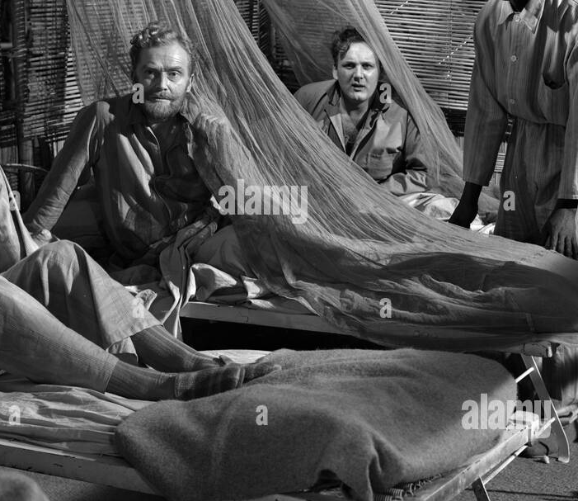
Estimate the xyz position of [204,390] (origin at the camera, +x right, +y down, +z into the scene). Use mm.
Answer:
(-205, 341, 3202)

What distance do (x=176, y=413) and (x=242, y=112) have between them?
1638mm

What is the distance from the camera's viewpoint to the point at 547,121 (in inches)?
170

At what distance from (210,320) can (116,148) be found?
2.73 feet

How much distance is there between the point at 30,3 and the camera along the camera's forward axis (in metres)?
4.92

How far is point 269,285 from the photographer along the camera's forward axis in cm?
421

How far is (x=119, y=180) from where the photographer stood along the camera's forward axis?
4.47 meters

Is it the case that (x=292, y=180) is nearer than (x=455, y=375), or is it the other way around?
(x=455, y=375)

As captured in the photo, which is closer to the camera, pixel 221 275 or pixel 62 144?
pixel 221 275

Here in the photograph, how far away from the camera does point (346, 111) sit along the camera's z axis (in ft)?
17.2

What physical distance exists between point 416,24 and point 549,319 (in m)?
2.51

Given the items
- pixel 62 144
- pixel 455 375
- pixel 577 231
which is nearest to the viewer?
pixel 455 375

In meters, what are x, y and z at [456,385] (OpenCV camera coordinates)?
(0.39, 0.31, 3.06)

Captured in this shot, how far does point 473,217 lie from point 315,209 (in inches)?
24.6

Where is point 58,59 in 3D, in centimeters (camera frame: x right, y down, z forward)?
(-90, -75, 511)

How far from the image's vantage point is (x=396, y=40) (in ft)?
19.8

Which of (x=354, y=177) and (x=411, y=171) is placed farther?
(x=411, y=171)

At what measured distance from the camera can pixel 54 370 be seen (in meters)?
3.29

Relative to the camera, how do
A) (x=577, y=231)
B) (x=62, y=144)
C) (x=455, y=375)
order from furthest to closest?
(x=62, y=144) → (x=577, y=231) → (x=455, y=375)

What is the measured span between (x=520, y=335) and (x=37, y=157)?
7.15 ft

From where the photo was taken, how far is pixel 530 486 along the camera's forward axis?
3903 millimetres

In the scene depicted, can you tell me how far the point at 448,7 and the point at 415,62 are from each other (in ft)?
0.95

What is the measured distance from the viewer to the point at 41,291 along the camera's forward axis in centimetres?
350
